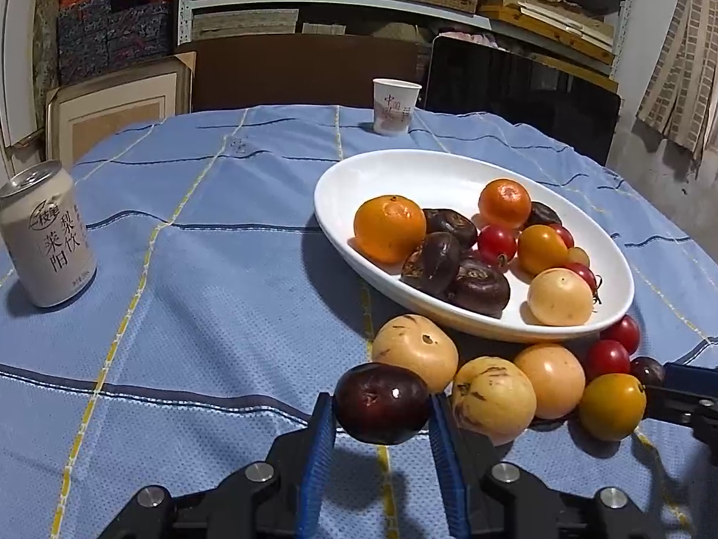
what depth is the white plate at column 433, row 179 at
About 341 mm.

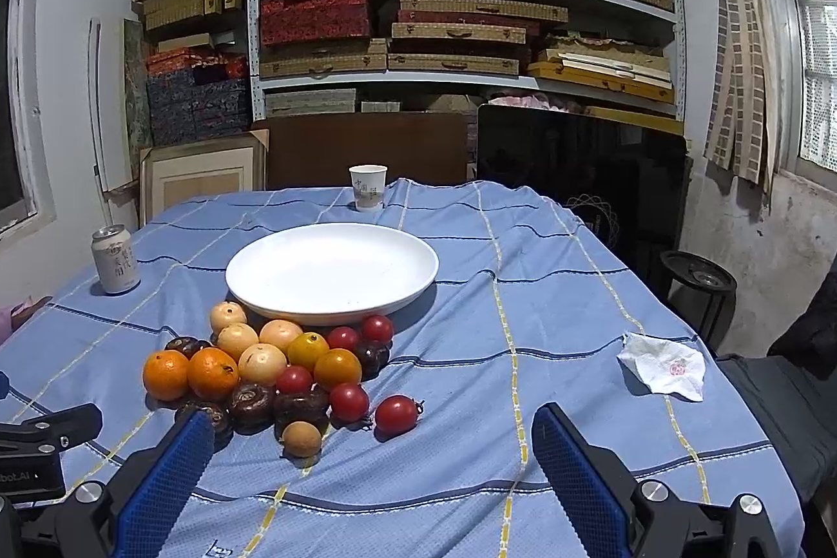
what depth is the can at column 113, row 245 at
About 462 mm.

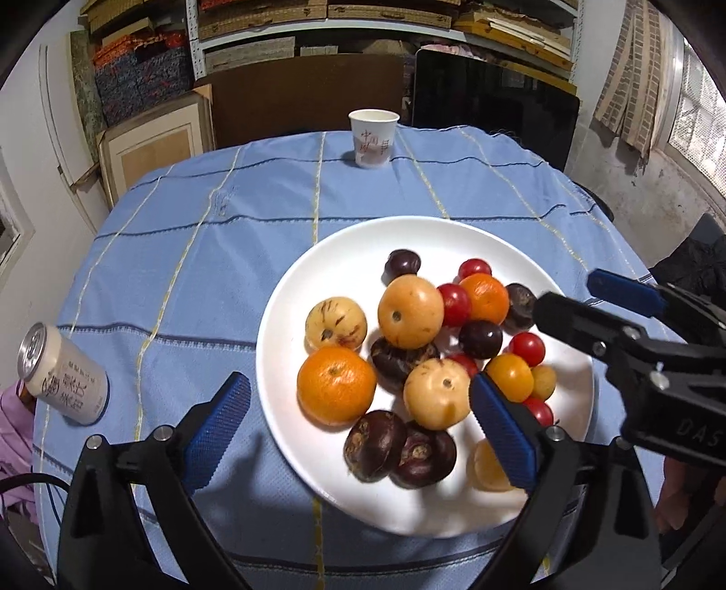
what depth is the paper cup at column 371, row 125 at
About 331 mm.

